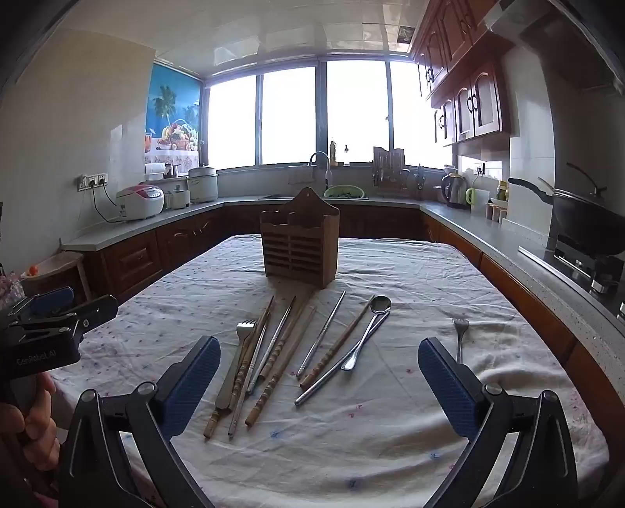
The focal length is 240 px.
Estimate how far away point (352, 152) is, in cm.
207.2
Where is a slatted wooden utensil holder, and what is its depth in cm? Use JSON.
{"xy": [300, 233], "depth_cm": 44.4}
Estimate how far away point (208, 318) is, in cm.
35.5
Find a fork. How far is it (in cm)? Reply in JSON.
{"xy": [461, 325], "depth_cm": 30.5}
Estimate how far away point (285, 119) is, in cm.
209.4
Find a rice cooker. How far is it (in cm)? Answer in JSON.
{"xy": [202, 179], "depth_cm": 170.4}
